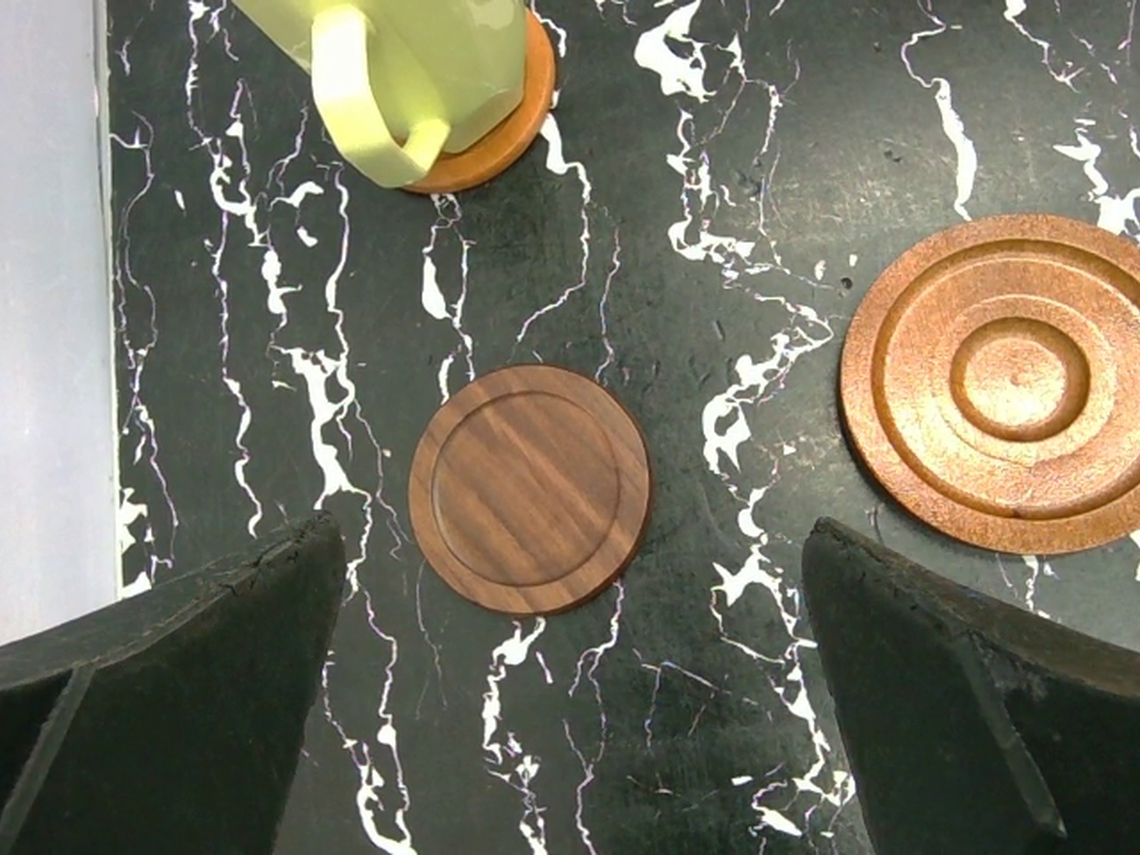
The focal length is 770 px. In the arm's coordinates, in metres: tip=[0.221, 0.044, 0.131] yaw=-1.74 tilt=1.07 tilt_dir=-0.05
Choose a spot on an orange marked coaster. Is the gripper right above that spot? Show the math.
Orange marked coaster: pixel (1028, 382)
Where the gripper would land: (646, 550)
Offset right in the picture ≈ 0.124 m
Offset up in the picture ≈ 0.052 m
Picture right, in the arm's axes = (cos(yaw), sin(yaw)) = (cos(-1.74), sin(-1.74)) = (-0.168, -0.986)
Picture up, in the arm's axes = (-sin(yaw), cos(yaw)) = (0.986, -0.168)
Move = offset right * picture right + offset up * picture up = 0.124 * (-0.168, -0.986) + 0.052 * (0.986, -0.168) = (0.030, -0.131) m
Target = tip + move = (0.221, 0.044) + (0.030, -0.131) = (0.251, -0.087) m
Distance to move = sqrt(0.030^2 + (-0.131)^2) = 0.134 m
Lined up (within 0.02 m)? 0.134 >= 0.02, so no
